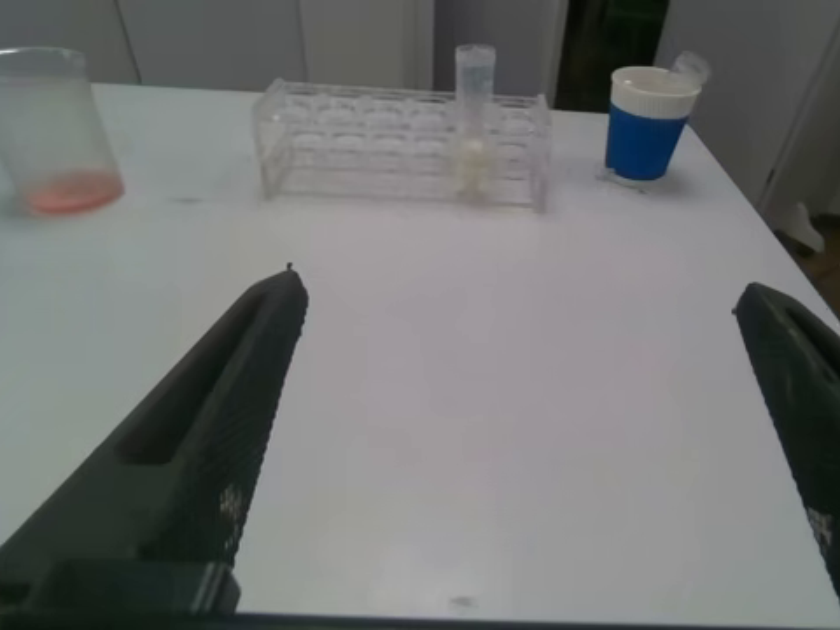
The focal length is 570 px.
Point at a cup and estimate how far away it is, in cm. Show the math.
Position in the image: (25, 84)
Opposite edges: (13, 49), (63, 215)
Span in pixels = √((63 − 13)² + (215 − 49)²) = 173 px
Physical span ≈ 12.3 cm
Distance from the camera = focal length × physical span ÷ span in pixels = 570 × 12.3 ÷ 173 = 40.5 cm
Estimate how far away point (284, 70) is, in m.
1.342
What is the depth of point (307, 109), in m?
0.477
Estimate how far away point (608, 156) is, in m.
0.538
